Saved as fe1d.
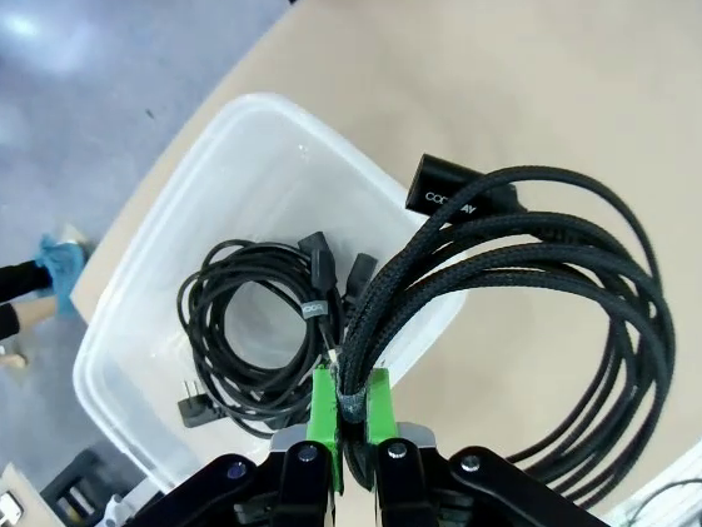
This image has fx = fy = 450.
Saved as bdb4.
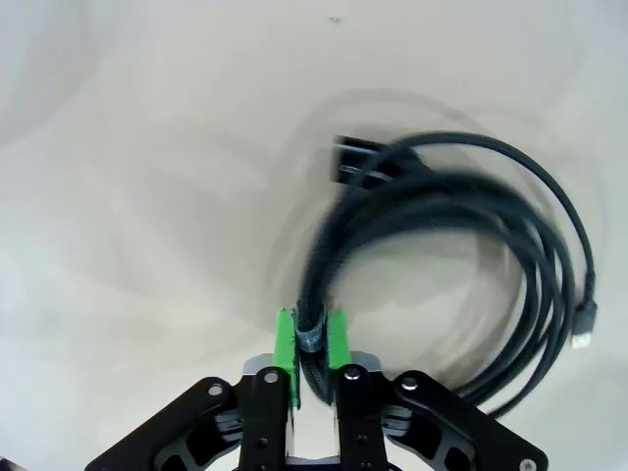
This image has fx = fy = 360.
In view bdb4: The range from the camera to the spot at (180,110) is 129 mm.
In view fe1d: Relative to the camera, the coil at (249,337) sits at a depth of 426 mm.
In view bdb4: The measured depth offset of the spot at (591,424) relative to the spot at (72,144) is 69 mm.
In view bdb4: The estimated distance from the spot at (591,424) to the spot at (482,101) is 277 mm.
